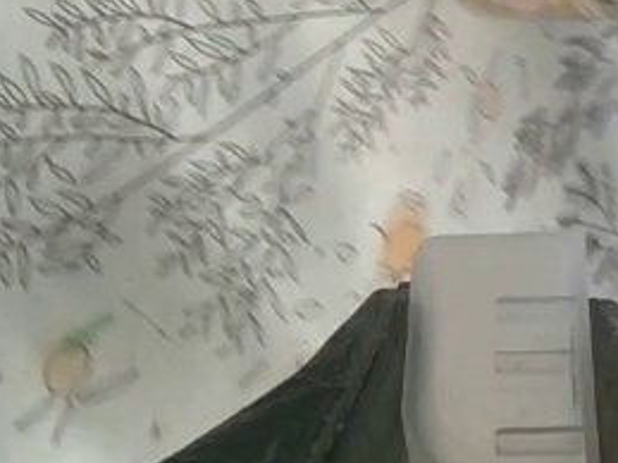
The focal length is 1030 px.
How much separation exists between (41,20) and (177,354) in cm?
6.3

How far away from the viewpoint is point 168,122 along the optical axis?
18.2cm

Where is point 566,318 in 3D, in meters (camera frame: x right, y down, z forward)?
(0.032, 0.011, 0.125)

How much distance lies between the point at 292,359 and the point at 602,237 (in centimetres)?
14.5

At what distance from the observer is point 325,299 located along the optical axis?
0.22 m

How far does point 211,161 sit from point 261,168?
13 mm

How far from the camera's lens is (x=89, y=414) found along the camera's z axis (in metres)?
0.18

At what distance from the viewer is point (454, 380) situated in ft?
0.40

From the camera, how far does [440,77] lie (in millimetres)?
241

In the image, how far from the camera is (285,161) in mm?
205

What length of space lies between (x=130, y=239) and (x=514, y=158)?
0.416ft

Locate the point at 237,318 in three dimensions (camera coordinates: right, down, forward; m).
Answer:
(-0.012, 0.016, 0.200)

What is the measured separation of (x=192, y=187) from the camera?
18.8cm

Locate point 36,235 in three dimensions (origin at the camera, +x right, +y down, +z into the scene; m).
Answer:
(-0.040, 0.000, 0.166)

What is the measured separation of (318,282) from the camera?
0.22m

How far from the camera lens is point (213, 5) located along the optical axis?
186mm
